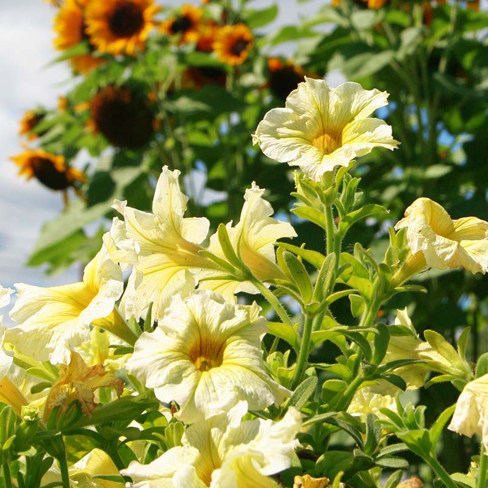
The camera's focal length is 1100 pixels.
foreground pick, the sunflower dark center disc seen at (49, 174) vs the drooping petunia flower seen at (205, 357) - the drooping petunia flower
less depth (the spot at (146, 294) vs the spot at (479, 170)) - the spot at (146, 294)
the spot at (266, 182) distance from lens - 1.26 m
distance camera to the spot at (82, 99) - 1.34 m
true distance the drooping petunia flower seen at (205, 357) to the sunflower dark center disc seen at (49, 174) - 0.84 m
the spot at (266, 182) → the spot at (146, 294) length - 0.66 m
